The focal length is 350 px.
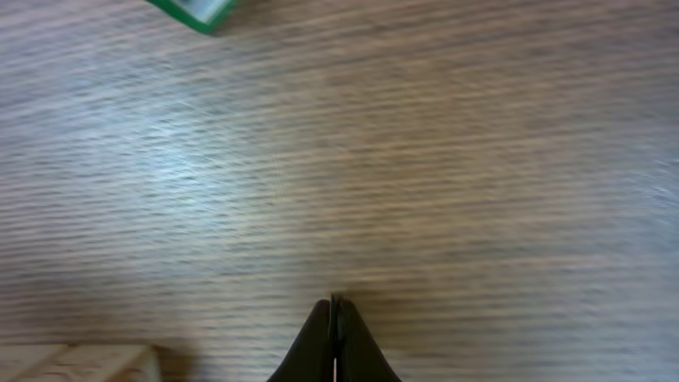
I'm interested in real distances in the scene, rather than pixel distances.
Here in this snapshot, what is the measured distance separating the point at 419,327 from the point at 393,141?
0.053m

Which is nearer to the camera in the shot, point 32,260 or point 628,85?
point 628,85

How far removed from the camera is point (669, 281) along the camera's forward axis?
0.086m

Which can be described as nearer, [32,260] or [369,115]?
[369,115]

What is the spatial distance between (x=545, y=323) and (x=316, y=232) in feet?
0.218

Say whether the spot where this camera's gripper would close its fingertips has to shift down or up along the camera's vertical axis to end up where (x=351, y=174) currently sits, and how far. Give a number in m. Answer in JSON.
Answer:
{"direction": "up", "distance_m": 0.039}

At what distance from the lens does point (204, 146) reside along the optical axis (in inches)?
4.05

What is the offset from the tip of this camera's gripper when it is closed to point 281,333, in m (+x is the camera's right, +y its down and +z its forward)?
(-0.016, 0.009, 0.009)

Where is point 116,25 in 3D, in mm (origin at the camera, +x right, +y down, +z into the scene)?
(-68, -50, 105)

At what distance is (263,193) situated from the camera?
0.101 m

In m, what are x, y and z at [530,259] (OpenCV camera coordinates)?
(0.052, 0.018, 0.090)

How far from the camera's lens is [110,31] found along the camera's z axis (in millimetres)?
105

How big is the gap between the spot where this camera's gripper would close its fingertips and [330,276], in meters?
0.011

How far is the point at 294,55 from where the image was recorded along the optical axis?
9.6cm

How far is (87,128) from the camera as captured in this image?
109mm

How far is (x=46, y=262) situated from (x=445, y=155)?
0.438ft

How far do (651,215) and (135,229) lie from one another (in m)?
0.145

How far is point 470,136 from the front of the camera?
3.56 inches

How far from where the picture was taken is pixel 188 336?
109 mm

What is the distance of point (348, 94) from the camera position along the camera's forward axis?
9.5 centimetres

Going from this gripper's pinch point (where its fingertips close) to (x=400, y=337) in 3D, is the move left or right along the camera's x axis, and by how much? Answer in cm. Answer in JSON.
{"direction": "right", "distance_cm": 1.9}

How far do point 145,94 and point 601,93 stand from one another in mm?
126

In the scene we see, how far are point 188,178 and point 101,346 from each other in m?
0.064

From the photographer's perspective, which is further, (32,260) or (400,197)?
(32,260)

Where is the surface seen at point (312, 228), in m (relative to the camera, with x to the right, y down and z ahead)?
(-0.007, 0.011, 0.099)
